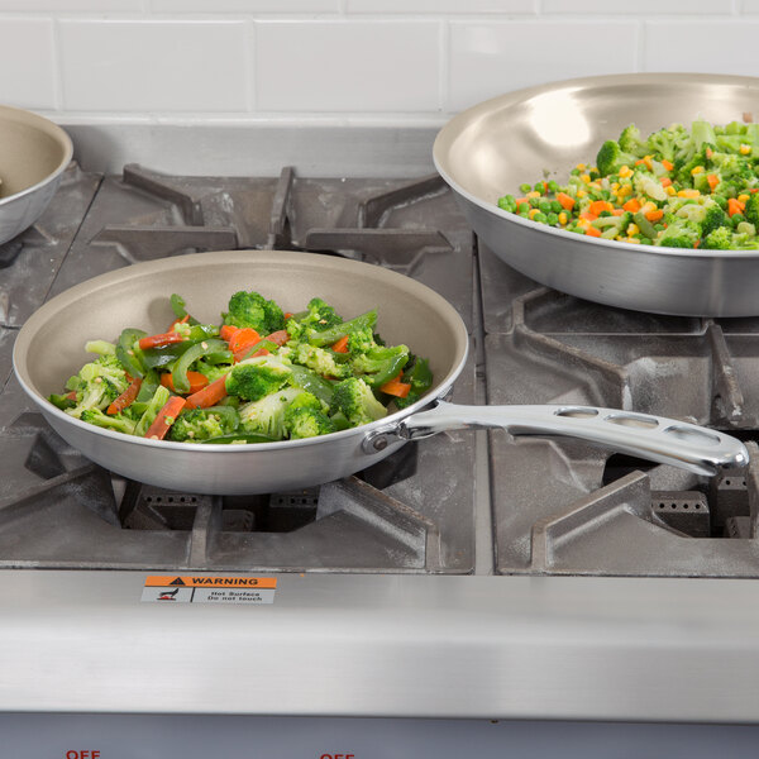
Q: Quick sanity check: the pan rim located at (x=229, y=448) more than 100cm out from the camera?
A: no
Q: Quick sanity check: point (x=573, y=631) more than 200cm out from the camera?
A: no
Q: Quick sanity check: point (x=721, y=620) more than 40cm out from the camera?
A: yes
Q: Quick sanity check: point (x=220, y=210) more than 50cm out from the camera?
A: yes
